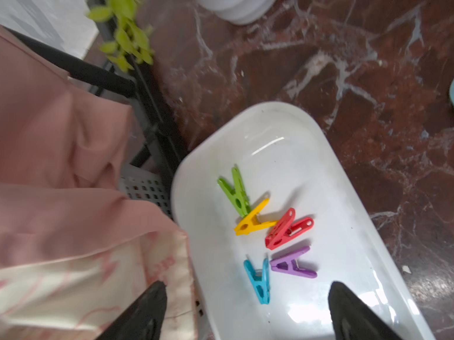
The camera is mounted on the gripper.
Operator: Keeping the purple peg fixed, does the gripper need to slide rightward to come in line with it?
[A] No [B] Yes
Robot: [B] Yes
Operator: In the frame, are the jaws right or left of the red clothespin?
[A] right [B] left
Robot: [B] left
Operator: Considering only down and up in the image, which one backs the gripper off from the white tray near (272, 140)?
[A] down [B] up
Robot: [A] down
